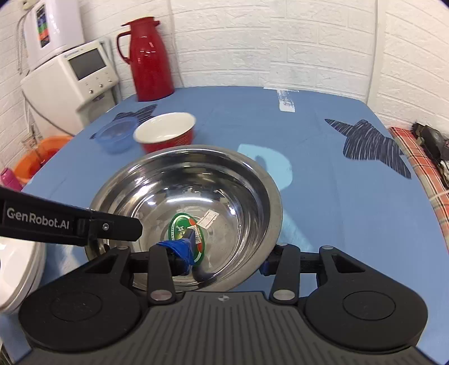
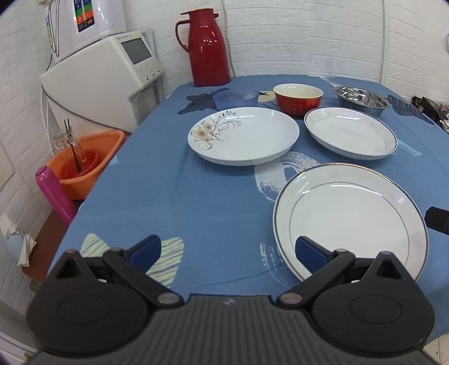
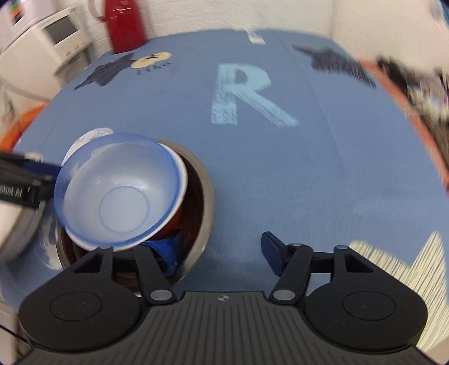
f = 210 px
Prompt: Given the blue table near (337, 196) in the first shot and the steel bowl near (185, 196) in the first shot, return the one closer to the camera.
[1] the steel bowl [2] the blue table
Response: 1

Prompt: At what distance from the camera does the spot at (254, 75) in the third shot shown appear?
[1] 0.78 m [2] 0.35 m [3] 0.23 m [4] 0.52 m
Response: 2

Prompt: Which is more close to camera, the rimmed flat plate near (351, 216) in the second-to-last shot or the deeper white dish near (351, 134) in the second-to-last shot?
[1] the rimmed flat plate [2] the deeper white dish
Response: 1

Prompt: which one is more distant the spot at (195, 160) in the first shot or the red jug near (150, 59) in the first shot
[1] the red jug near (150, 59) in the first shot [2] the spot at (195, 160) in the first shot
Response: 1

